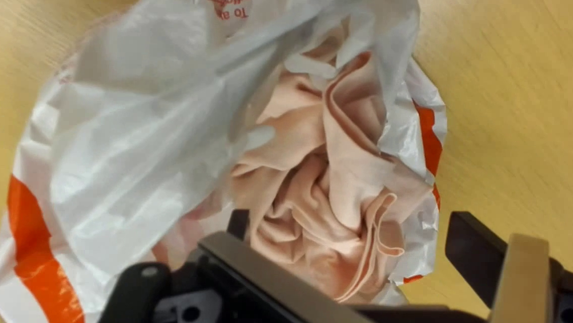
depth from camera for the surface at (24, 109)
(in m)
Approx. 0.304 metres
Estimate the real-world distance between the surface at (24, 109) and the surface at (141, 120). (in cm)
Approx. 24.2 centimetres
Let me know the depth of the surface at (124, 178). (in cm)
Approx. 13.8 centimetres
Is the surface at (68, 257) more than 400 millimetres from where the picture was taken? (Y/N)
N
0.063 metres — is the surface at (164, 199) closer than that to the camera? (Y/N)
N
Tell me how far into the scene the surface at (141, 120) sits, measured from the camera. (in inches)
Approx. 5.1 inches
